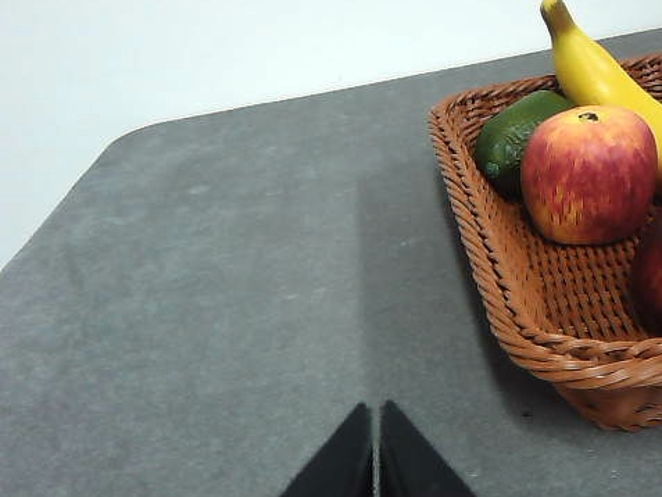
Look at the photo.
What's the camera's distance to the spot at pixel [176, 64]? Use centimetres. 70.0
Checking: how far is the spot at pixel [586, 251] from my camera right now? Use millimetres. 334
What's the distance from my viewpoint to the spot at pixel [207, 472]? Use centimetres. 27.3
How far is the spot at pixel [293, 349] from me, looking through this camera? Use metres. 0.333
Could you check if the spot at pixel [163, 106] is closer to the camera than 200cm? Yes
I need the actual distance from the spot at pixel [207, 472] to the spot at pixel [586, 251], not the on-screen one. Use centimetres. 22.2
